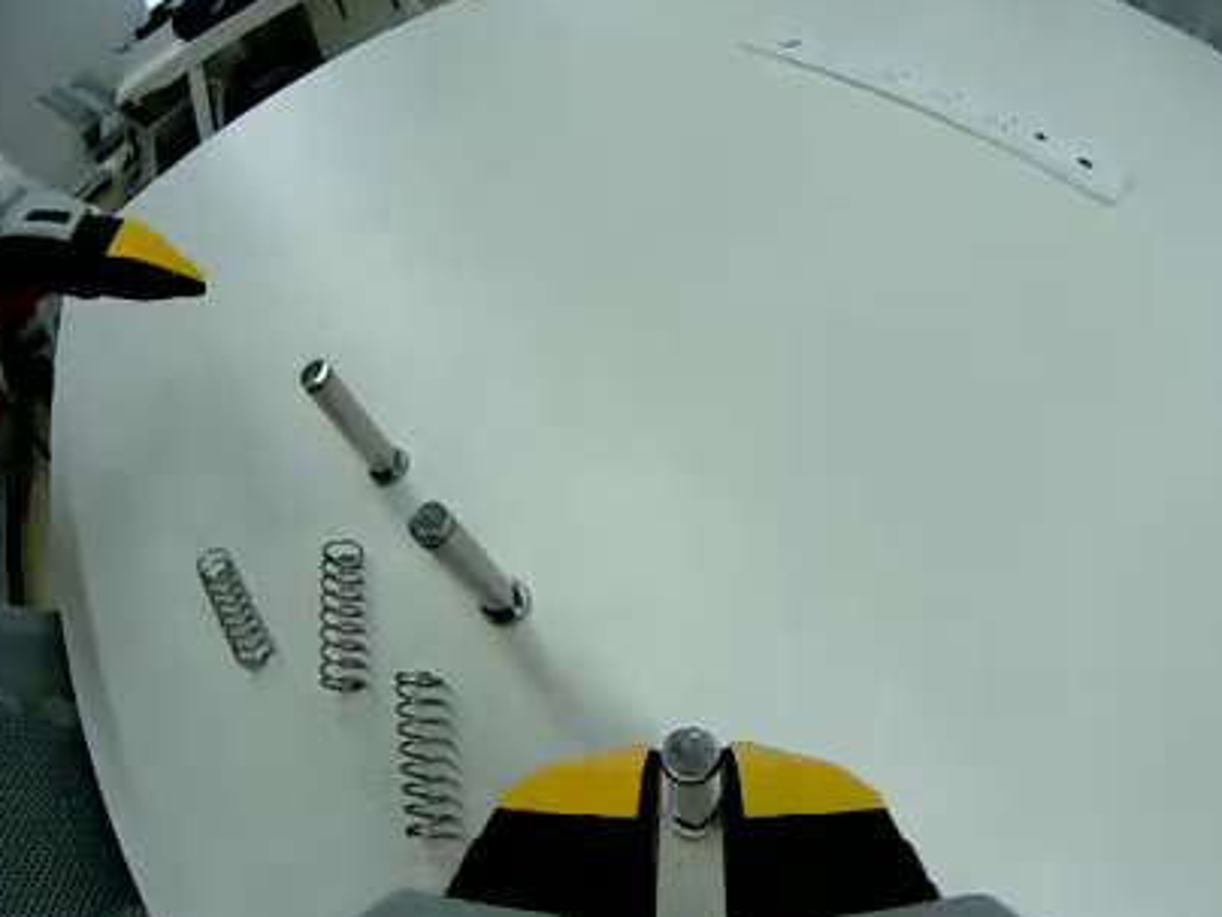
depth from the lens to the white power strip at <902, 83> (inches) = 14.7
